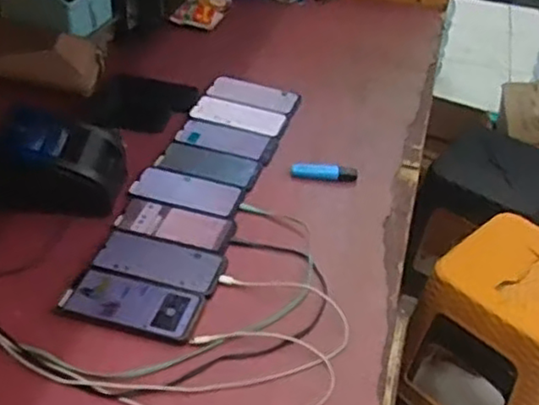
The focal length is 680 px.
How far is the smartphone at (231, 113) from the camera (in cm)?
119.7
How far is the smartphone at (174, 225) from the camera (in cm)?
96.2
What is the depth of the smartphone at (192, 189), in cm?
102.2
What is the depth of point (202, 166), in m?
1.074
